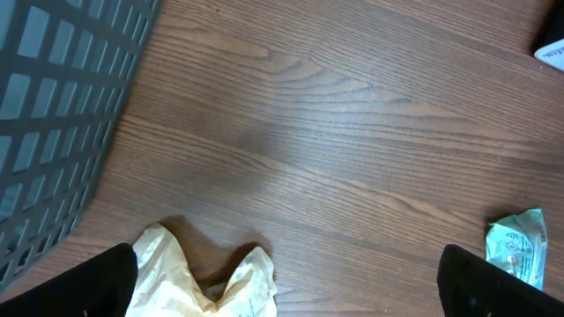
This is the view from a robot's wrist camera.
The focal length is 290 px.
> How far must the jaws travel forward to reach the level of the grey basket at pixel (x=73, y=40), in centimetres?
13
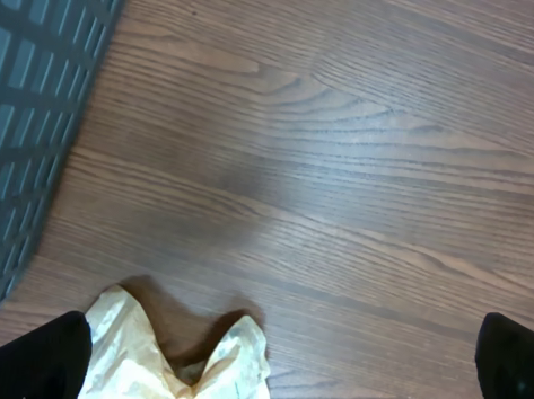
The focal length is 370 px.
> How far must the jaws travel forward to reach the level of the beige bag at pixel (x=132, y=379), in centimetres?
14
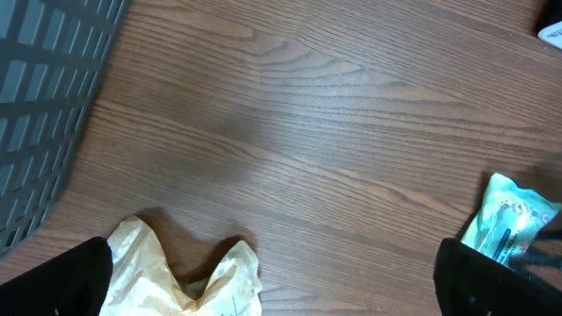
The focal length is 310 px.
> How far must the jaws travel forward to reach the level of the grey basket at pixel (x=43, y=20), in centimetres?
13
